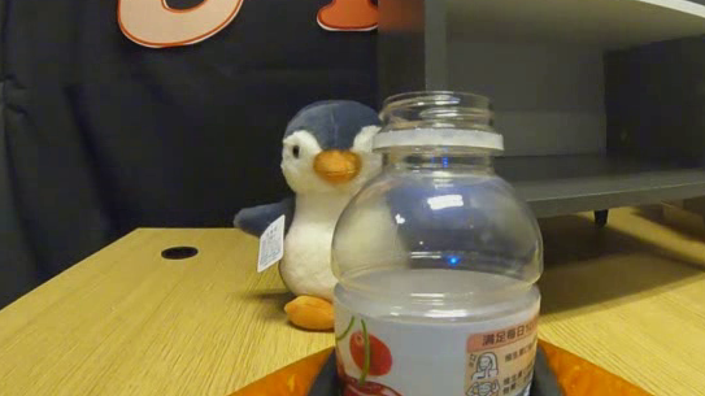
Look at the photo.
Quick one: depth of the table at column 121, row 339? Measure in cm. Tell me briefly. I'd estimate 32.9 cm.
Can you tell how far the penguin plush at column 322, row 196 is from the camera? Measure in cm. Tell me briefly. Maybe 34.9 cm.
Along the viewing direction, how far away is the spot at column 160, row 109? Measure in cm. Tell me briefly. 68.0 cm, roughly.
Looking at this photo, what's the depth of the spot at column 268, row 321? Measure in cm. Tell me briefly. I'd estimate 38.4 cm.
What's the distance to the spot at column 477, row 244 from the camera position? Measure in cm. Tell me briefly. Maybe 9.4 cm.
What is the distance between the camera and the spot at column 168, row 8? Measure in cm. Tell me briefly. The depth is 63.6 cm.
is the spot at column 153, row 221 more distant from the lens than the spot at column 401, row 364
Return a boolean. true
